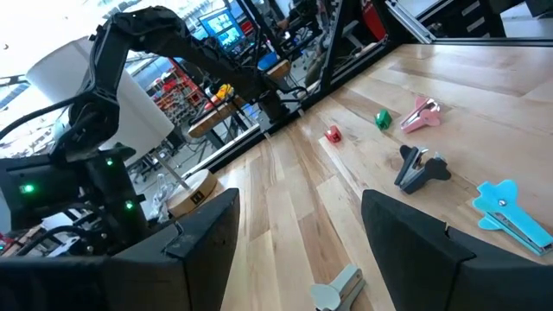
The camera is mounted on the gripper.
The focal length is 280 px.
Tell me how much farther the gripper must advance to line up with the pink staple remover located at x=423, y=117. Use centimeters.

28.2 cm

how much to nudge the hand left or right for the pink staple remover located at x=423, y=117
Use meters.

right 0.188 m

